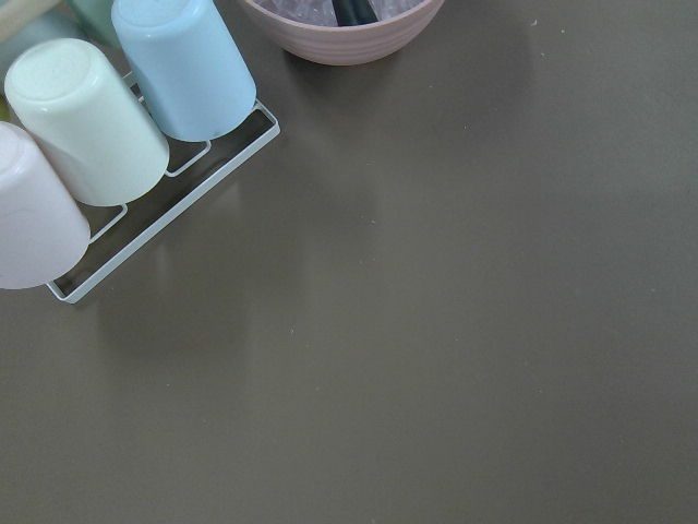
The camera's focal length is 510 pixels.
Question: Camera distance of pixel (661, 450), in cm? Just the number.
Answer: 37.0

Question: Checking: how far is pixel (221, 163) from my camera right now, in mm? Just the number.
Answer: 434

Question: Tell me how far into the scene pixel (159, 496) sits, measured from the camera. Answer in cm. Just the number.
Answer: 36.9

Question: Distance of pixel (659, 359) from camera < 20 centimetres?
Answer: No

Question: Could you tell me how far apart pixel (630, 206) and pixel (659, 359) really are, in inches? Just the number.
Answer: 4.9

